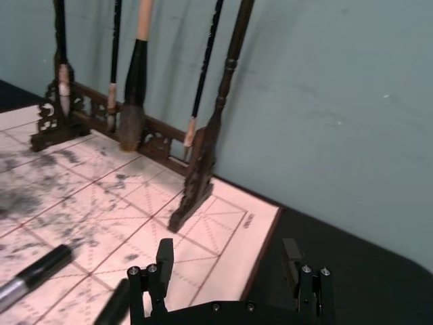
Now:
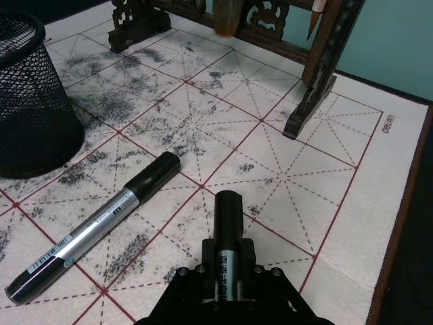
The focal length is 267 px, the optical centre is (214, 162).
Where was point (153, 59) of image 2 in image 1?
[69, 160]
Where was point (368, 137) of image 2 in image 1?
[232, 231]
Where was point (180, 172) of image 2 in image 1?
[72, 262]
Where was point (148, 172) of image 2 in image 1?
[40, 263]
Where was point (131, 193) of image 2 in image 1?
[20, 283]
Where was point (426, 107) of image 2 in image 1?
[277, 208]
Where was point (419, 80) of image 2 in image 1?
[272, 189]
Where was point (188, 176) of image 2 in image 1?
[79, 265]
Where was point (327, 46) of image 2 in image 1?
[193, 169]
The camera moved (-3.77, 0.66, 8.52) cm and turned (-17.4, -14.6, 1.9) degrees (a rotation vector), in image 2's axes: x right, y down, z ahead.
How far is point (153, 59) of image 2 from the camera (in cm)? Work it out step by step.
Same point in image 1: (69, 160)
Lens distortion: small
Without the rotation = (69, 160) rotated by (17.4, 14.6, -1.9) degrees = (143, 84)
Disparity in y = 84 - 59 = 25 px
Pixels from centre = 84 - 162 = -78 px
Depth = (focal length * move down - pixels from centre * move ahead) / disparity = (267 * 0.66 - (-78) * 8.52) / 25 = (176.22 - (-664.56)) / 25 = 840.78 / 25 = 33.6 cm
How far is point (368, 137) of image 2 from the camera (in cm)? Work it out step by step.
Same point in image 1: (232, 231)
Lens distortion: small
Without the rotation = (232, 231) rotated by (17.4, 14.6, -1.9) degrees = (303, 148)
Disparity in x = 303 - 368 = -65 px
Pixels from centre = 303 - 214 = 89 px
Depth = (focal length * move right - pixels from centre * move ahead) / disparity = (267 * (-3.77) - 89 * 8.52) / (-65) = (-1006.59 - 758.28) / (-65) = -1764.87 / (-65) = 27.2 cm
